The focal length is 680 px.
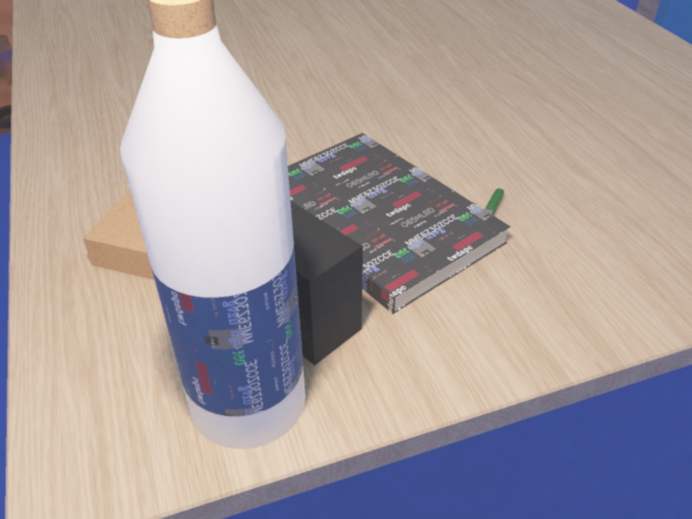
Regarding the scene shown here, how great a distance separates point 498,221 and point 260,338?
315 mm

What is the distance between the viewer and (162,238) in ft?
1.20

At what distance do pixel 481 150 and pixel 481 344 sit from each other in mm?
296

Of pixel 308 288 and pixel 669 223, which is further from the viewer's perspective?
pixel 669 223

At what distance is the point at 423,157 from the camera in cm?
76.9

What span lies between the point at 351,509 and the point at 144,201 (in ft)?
3.33

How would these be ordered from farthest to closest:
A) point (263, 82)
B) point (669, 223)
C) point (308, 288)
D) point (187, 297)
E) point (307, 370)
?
point (263, 82) > point (669, 223) > point (307, 370) > point (308, 288) > point (187, 297)

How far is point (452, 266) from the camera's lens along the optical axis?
617mm

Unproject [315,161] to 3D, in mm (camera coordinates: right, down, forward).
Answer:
(-33, -105, 728)

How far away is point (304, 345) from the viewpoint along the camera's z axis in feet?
1.78

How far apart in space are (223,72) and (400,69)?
2.090 feet

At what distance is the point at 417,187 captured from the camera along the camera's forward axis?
69.2cm

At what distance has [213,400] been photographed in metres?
0.46

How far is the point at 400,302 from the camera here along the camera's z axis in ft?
1.94

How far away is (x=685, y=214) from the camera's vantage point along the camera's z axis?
0.69 meters

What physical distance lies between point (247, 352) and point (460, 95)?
1.856 ft

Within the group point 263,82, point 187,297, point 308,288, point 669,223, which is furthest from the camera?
point 263,82

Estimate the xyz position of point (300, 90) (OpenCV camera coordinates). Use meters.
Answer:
(-0.059, -0.221, 0.889)

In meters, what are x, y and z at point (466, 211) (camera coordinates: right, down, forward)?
(0.117, -0.047, 0.662)

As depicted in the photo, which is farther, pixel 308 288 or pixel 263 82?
pixel 263 82

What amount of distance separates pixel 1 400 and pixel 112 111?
2.824 ft

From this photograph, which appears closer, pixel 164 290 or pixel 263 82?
pixel 164 290

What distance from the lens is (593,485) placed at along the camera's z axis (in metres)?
1.27
